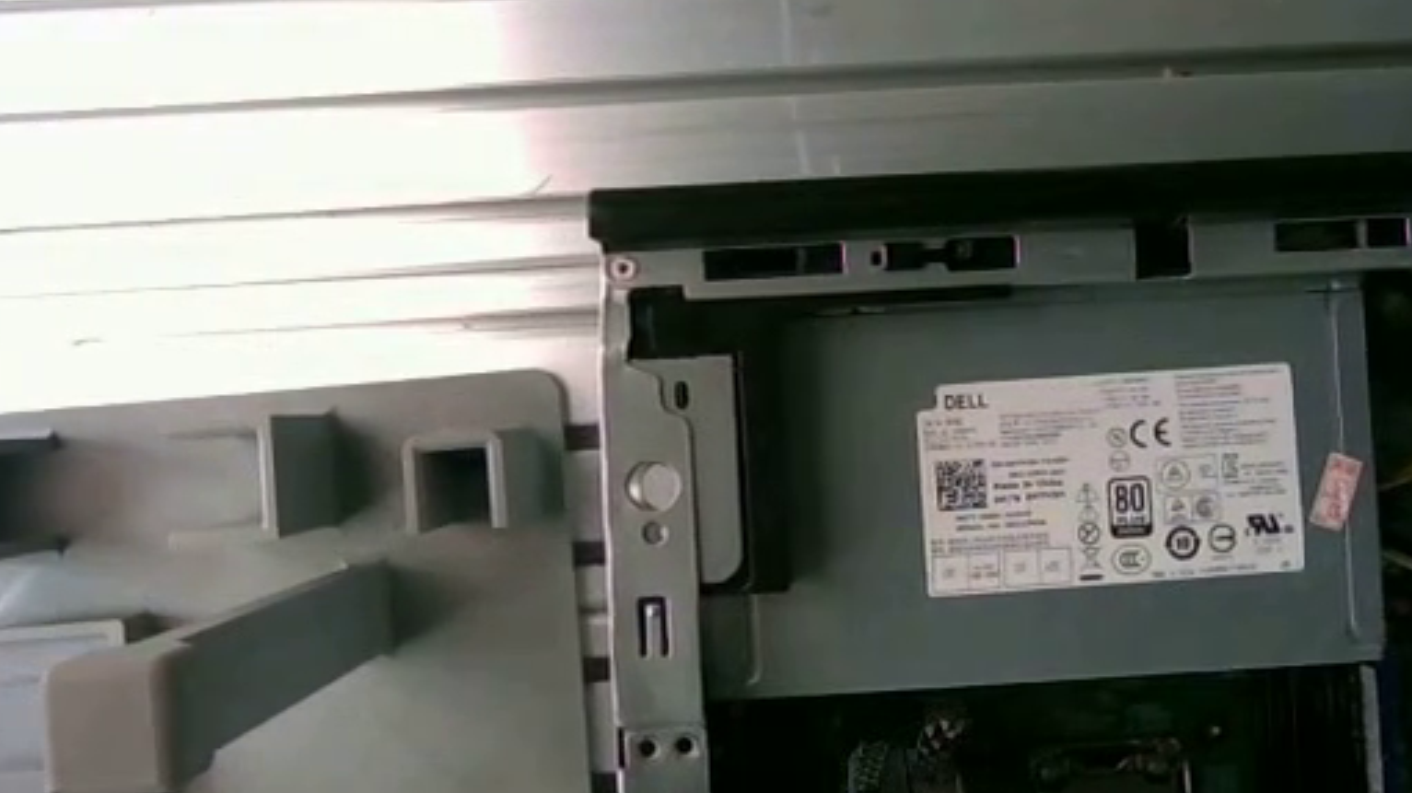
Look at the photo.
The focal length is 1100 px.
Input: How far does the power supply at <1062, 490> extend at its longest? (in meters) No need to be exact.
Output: 0.11 m
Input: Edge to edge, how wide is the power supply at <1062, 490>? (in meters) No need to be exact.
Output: 0.08 m
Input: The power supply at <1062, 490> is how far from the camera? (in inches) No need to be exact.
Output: 9 in
